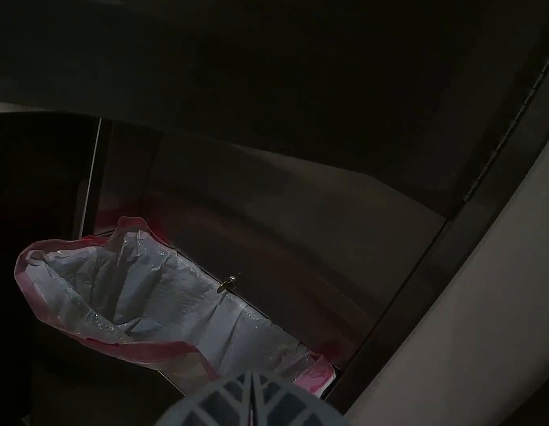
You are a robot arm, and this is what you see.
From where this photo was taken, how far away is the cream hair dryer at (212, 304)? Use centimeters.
I can't answer that: there isn't a cream hair dryer in the photo.

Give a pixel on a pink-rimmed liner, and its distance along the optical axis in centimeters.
(135, 297), 59.8 cm

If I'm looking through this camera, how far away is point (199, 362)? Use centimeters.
It's 39.8 cm away.

